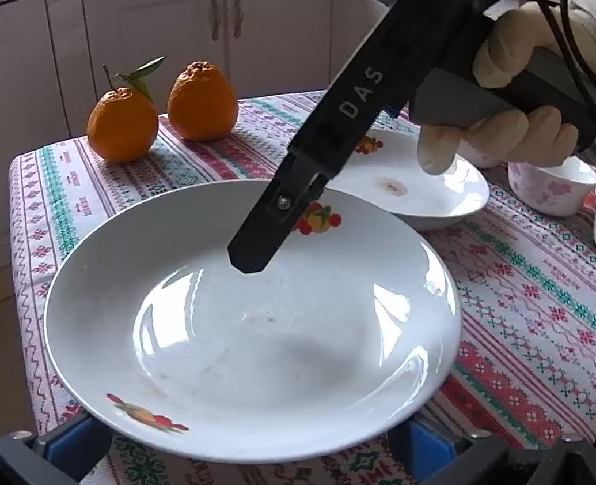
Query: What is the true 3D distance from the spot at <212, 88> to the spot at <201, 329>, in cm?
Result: 34.2 centimetres
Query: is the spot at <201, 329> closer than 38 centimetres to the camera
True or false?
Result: True
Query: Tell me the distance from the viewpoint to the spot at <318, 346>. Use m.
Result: The spot at <318, 346> sits about 0.181 metres away.
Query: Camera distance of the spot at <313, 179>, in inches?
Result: The spot at <313, 179> sits about 6.1 inches away.
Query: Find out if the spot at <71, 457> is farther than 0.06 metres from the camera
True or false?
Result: True
